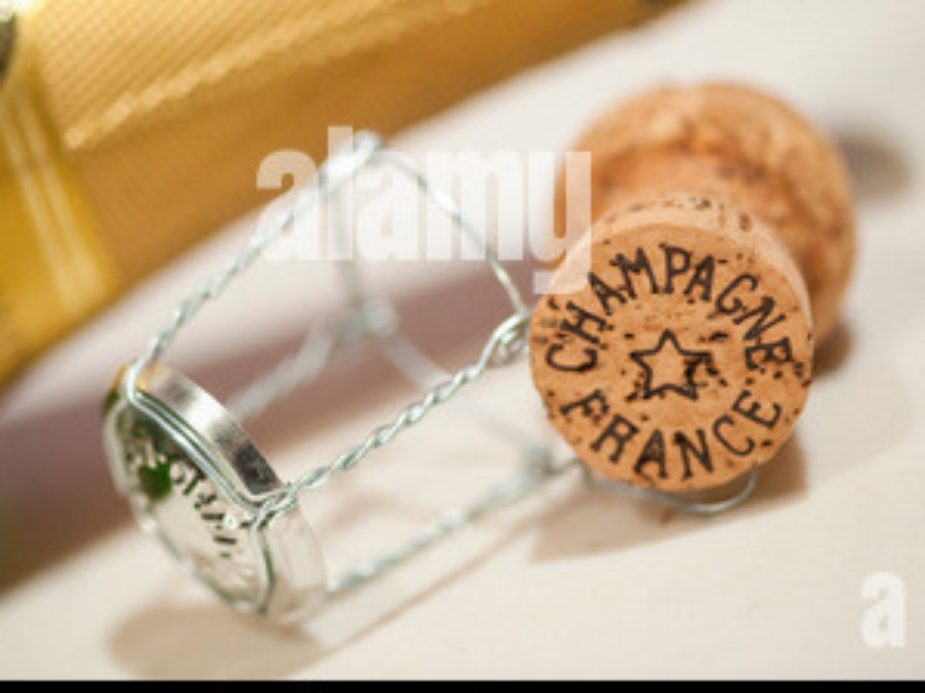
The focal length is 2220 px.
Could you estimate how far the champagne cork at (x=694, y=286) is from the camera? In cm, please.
20.7
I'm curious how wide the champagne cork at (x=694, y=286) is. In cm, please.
2.6
